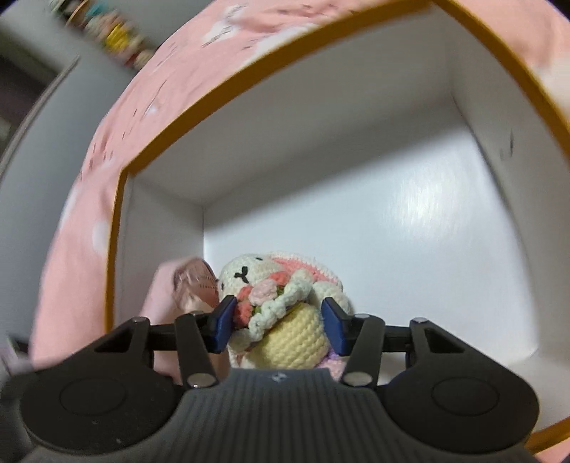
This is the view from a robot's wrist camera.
<question>the camera and the crocheted white bunny at x=281, y=313 less than 30 cm apart? Answer in JSON.</question>
<answer>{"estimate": true}</answer>
<question>Give the depth of the point at x=200, y=122 relative to the camera. Measure in centimeters. Answer in JSON.</question>
<answer>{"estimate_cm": 18.3}</answer>
<question>What's the range from the camera to the point at x=417, y=41? Measure in centimeters. Answer in JSON.</question>
<answer>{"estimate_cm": 12.0}</answer>
